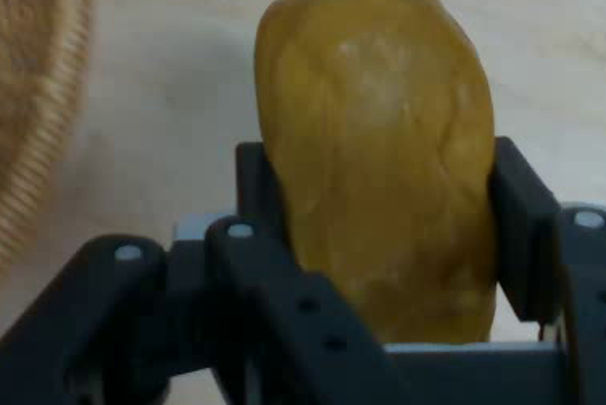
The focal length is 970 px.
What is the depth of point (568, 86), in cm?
30.4
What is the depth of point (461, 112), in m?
0.177
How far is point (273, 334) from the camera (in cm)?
11.3
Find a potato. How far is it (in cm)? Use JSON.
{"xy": [379, 150], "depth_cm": 17.3}
